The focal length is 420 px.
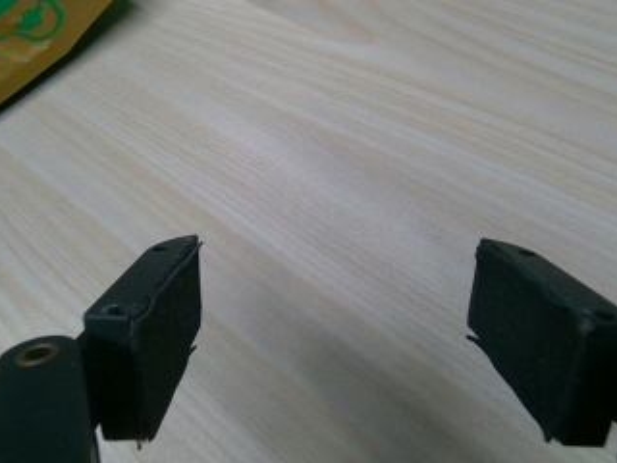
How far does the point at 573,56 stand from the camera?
0.547 ft

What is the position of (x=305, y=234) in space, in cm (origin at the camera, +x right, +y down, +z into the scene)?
(-0.1, 0.1, 14.7)

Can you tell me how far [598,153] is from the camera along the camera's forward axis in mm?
148

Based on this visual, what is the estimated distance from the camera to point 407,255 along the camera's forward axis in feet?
0.461

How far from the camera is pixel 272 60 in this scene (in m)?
0.184

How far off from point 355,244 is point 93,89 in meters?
0.142

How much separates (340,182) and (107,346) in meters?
0.107

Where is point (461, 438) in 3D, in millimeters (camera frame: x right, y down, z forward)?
(42, 57, 117)

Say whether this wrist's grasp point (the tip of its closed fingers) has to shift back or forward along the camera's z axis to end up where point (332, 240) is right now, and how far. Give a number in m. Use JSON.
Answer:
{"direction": "forward", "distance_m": 0.033}

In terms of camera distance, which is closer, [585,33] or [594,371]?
[594,371]

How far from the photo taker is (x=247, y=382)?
0.423ft

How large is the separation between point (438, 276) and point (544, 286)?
6.3 centimetres

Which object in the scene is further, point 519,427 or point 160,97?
point 160,97

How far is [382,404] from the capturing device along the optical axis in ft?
0.402

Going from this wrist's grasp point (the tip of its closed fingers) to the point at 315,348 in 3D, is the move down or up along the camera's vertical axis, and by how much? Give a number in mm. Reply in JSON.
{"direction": "down", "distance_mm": 30}

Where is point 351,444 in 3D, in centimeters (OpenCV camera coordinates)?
(1.2, 6.0, 11.9)

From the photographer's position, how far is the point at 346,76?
0.175 m

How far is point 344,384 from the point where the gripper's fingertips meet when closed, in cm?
4.2

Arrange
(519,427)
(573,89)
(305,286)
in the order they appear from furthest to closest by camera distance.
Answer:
1. (573,89)
2. (305,286)
3. (519,427)

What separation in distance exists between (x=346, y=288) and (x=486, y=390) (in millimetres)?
50

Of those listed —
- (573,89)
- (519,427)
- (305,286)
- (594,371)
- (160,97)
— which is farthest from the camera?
(160,97)

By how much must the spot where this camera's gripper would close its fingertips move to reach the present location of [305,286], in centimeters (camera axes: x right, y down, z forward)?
(-0.6, 1.2, 2.7)

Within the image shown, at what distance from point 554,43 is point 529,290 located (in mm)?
140

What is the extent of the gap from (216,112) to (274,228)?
0.200ft

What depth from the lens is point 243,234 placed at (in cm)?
15.0

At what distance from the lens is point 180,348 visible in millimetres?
81
